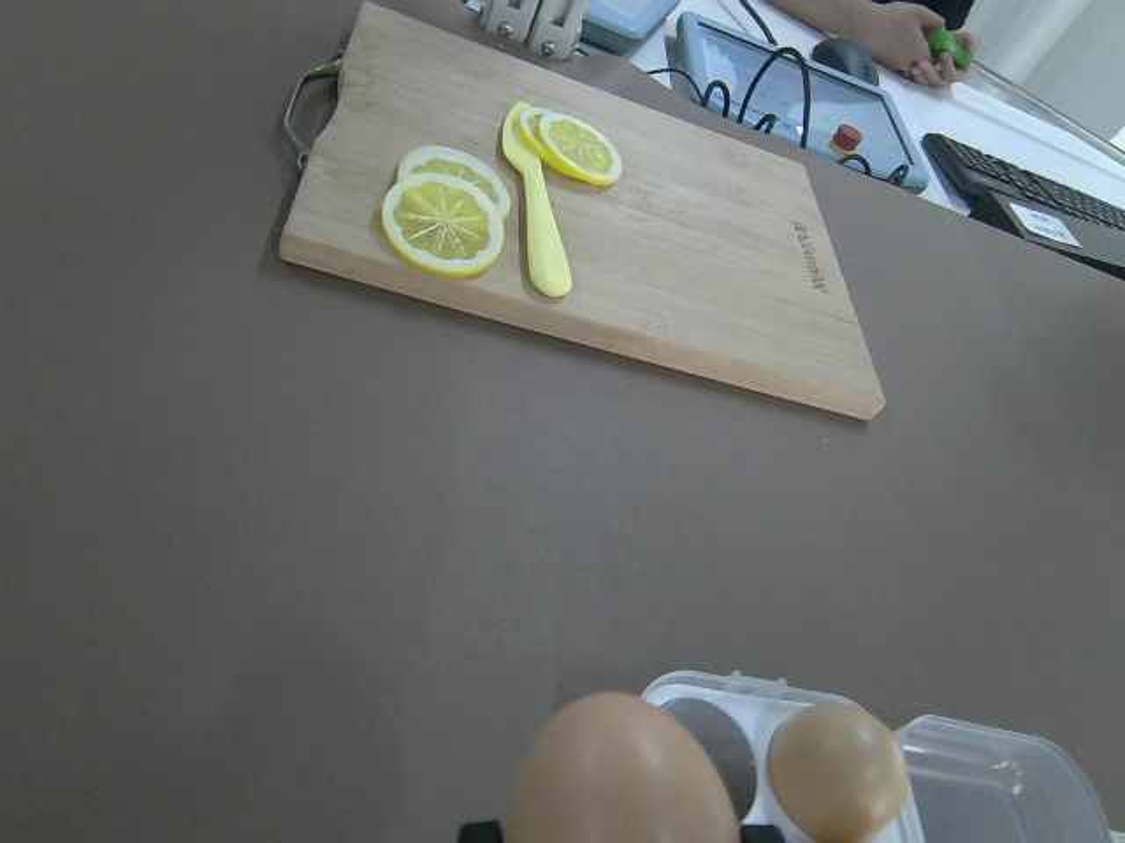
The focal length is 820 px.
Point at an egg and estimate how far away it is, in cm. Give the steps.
Pixel: (610, 773)
Edge pixels: (522, 767), (714, 767)
Size in the image = 714 - 522 = 192 px
Physical size ≈ 3.9 cm
Depth = focal length × physical size / size in the image = 820 × 3.9 / 192 = 16.7 cm
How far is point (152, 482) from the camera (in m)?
0.29
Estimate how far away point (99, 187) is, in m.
0.36
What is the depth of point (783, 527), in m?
0.39
